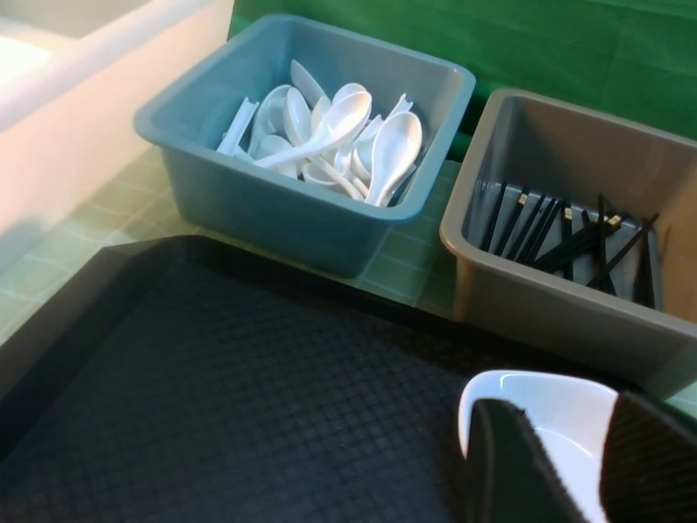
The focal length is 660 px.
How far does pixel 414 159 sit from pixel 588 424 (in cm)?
25.5

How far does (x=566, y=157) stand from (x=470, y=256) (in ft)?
0.799

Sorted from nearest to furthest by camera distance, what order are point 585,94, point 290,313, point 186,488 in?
point 186,488, point 290,313, point 585,94

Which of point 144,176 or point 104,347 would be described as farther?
point 144,176

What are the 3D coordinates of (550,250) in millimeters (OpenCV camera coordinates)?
(176, -10, 584)

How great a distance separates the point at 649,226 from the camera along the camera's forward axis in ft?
2.026

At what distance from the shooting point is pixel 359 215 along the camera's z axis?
45.1cm

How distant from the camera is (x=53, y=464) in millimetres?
357

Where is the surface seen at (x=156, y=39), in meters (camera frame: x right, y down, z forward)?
(-0.153, -0.176, 0.524)

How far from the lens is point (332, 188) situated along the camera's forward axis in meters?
0.559

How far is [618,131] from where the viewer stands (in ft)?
1.925

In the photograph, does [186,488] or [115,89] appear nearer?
[186,488]

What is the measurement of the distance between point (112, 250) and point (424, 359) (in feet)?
0.769

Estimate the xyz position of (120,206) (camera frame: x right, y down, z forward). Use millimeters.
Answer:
(-190, -46, 546)

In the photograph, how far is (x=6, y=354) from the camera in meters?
0.377

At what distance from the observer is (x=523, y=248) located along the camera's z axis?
1.918 ft

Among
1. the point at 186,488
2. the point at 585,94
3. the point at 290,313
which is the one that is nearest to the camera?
the point at 186,488

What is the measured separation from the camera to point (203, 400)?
0.404m

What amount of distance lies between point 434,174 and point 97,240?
26.5 cm

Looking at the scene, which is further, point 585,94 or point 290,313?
point 585,94

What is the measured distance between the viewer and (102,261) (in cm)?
45.4

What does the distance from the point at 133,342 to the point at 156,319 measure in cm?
2.6

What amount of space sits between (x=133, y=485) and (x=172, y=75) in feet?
1.195
